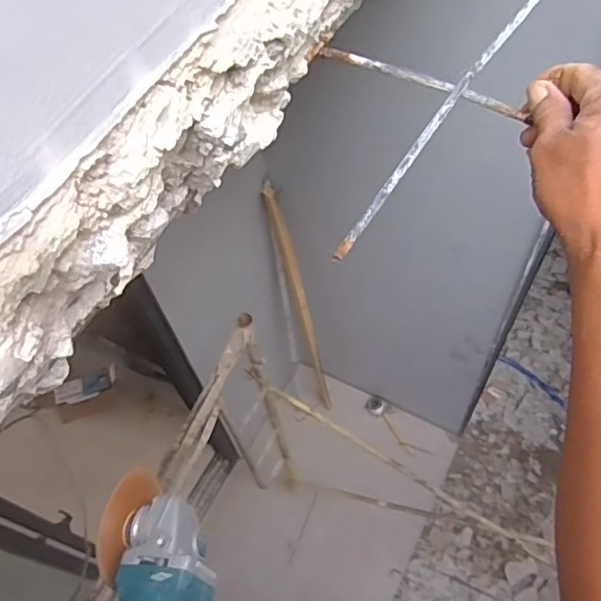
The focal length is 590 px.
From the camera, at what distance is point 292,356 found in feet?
9.54

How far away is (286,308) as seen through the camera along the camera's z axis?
101.73 inches

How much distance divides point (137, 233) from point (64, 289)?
0.189 ft

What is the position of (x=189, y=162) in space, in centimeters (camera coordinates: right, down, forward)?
(-6.6, -8.3, 35.9)

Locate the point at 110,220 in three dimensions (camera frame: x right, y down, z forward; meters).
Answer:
(-0.094, -0.039, 0.298)

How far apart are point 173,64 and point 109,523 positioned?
1.247 feet

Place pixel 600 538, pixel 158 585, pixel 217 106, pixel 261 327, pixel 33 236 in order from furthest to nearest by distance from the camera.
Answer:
1. pixel 261 327
2. pixel 158 585
3. pixel 217 106
4. pixel 600 538
5. pixel 33 236

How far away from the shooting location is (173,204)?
38.4 cm

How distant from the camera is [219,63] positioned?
0.31 metres

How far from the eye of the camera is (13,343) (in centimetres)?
25.9

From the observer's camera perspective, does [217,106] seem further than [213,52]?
Yes

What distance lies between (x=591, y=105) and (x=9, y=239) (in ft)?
1.14

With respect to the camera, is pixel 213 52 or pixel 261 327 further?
pixel 261 327

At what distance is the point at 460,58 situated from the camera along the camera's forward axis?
47.93 inches

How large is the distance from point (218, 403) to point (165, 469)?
0.667ft

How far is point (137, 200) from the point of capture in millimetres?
299

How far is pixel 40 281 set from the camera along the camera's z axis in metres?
0.26

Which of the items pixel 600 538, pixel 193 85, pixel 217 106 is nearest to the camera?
pixel 600 538

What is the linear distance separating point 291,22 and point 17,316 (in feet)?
0.77

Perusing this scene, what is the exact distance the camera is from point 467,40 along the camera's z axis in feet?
3.92

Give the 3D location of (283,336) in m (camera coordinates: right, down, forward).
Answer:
(-0.076, 0.164, 2.725)

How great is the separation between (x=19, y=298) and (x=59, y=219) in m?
0.04
